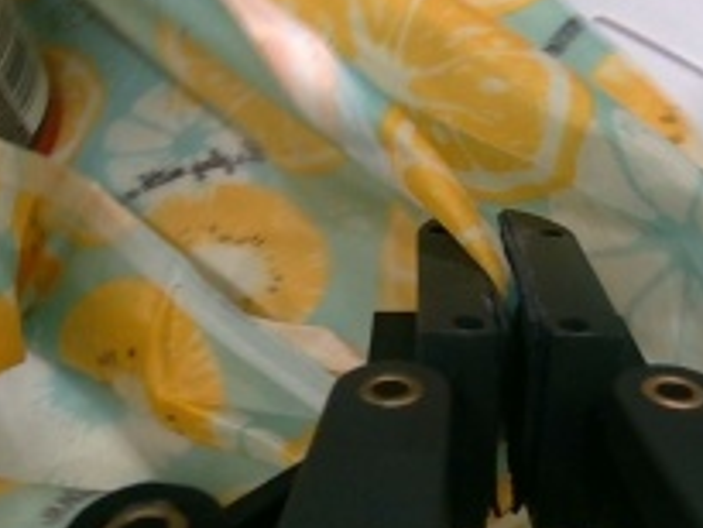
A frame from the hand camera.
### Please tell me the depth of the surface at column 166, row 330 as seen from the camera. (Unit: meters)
0.151 meters

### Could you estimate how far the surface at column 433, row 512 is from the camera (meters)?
0.057 meters

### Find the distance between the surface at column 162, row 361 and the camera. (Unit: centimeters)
14.6 centimeters

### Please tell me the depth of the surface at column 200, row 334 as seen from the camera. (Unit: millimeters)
149 millimeters

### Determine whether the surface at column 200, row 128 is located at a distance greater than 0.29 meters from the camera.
No

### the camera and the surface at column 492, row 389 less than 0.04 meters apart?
No

